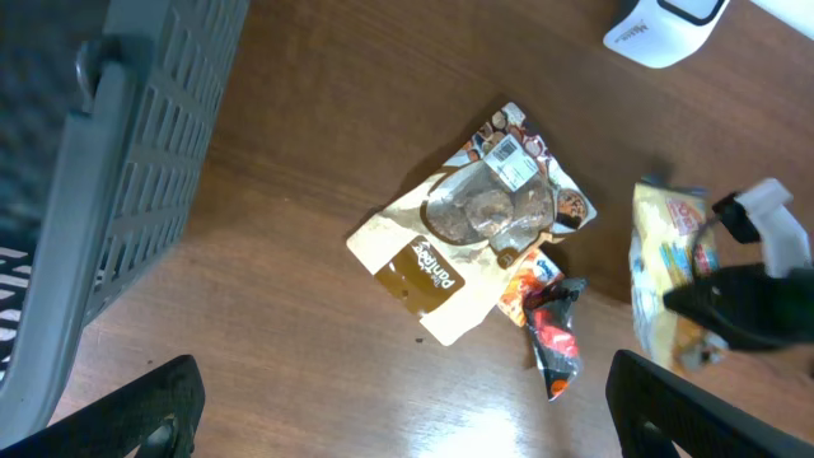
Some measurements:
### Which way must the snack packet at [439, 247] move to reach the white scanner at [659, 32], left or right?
Right

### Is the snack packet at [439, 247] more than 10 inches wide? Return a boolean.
False

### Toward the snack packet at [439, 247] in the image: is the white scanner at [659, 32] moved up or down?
Down

